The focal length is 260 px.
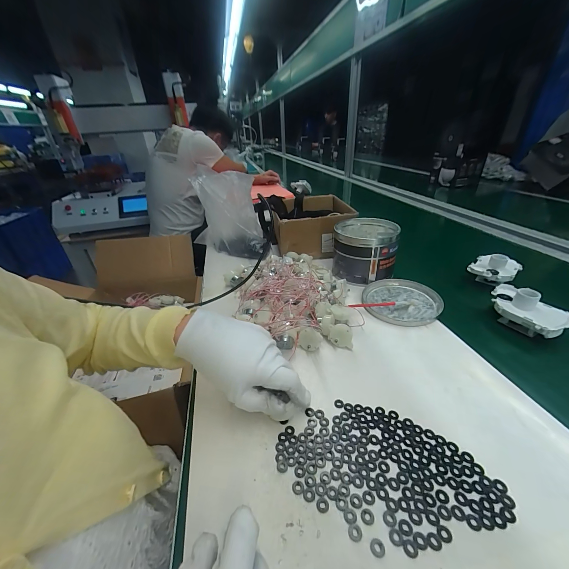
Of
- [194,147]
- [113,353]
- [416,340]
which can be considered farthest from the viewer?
[194,147]

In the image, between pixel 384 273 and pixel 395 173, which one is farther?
pixel 395 173

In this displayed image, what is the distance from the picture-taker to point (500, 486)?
22.8 centimetres

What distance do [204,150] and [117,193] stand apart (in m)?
0.763

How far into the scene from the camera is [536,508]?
214 millimetres

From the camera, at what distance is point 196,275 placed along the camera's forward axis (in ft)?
2.541

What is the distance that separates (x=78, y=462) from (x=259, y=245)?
535 millimetres

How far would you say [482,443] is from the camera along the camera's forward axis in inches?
10.15

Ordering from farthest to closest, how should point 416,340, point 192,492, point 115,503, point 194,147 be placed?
point 194,147 → point 416,340 → point 192,492 → point 115,503

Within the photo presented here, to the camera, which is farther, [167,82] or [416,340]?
[167,82]

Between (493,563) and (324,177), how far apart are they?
6.437 feet

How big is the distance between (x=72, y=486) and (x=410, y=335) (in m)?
0.404

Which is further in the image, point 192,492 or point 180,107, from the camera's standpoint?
point 180,107

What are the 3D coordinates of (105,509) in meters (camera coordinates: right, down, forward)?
(-0.124, 0.156, 0.181)

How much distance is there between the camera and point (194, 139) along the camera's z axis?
107.7 centimetres

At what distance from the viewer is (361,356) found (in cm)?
37.4

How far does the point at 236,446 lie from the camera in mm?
272

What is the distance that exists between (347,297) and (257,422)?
0.925 ft

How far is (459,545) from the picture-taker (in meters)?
0.198

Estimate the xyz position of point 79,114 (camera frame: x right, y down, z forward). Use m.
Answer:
(-1.210, -1.004, 1.536)

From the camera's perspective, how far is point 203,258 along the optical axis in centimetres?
75.7

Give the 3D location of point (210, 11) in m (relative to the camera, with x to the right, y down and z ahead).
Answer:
(-0.462, -1.715, 1.633)

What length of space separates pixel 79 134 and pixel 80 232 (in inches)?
23.26
